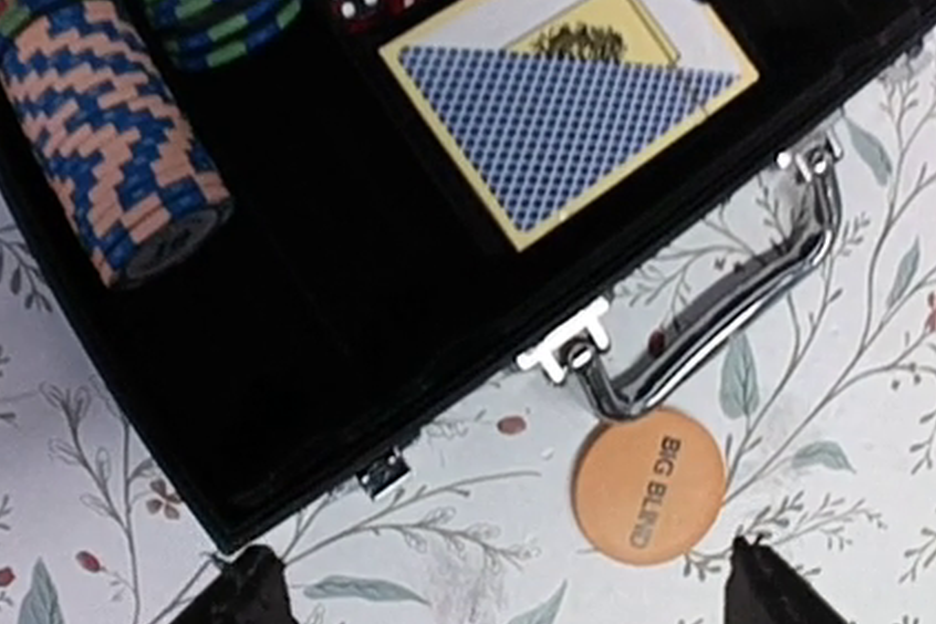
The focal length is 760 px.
Question: The orange disc would fall on which page of a book spread, right or left, if the image is printed mirrored?
A: left
B: right
Answer: A

Question: If you read the photo like a line of Hebrew text, does the orange disc come before or after the middle?
A: after
B: before
Answer: B

